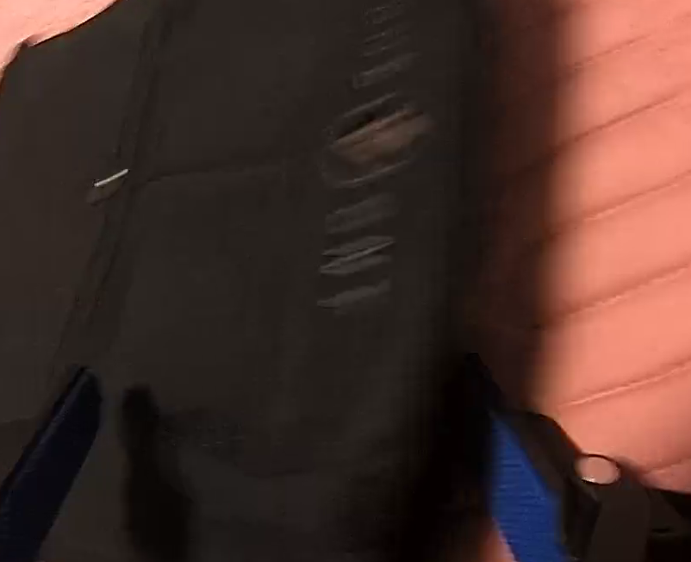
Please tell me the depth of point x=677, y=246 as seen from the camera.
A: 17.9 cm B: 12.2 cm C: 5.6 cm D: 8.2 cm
D
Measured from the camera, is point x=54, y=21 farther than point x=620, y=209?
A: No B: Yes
B
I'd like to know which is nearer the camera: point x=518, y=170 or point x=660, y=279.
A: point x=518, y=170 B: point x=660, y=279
B
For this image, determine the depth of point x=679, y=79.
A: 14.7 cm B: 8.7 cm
B
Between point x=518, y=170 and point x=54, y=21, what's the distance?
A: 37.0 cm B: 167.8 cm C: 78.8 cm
A
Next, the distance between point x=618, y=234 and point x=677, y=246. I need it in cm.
1.2 cm
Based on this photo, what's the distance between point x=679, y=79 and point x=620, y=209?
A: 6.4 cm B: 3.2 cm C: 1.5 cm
B
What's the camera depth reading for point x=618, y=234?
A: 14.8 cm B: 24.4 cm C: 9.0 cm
C
